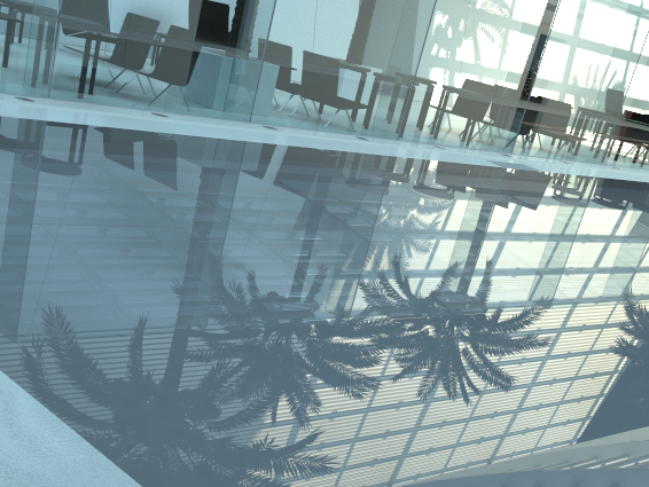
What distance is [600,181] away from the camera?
53.6 ft

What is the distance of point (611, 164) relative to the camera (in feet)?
62.9

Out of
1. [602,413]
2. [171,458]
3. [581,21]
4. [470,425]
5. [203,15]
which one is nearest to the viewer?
[171,458]

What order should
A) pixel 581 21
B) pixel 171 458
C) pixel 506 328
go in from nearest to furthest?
1. pixel 171 458
2. pixel 506 328
3. pixel 581 21

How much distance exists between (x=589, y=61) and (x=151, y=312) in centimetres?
1405

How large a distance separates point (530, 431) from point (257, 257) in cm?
244

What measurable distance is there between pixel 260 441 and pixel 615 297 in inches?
192

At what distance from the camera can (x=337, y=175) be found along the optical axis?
34.4 feet

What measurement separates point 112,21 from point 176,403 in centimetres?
787

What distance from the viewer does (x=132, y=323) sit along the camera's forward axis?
14.9 ft

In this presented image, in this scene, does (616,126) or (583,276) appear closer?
(583,276)

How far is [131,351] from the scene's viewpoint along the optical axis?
4.21 m

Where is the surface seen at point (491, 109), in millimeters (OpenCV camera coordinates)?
(2491, -1959, 16065)

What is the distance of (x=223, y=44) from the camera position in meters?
12.0

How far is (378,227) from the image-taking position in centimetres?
831

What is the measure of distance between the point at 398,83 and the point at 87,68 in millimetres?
4963

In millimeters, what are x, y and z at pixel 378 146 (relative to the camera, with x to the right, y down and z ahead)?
(697, -1241, 13738)

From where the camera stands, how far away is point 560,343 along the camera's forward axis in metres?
6.10

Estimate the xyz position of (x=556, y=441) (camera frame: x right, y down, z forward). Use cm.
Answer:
(102, 87, 441)

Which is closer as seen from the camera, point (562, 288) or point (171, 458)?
point (171, 458)

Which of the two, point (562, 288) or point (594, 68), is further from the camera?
point (594, 68)

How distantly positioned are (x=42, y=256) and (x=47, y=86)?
573 centimetres

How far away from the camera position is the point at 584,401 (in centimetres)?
509
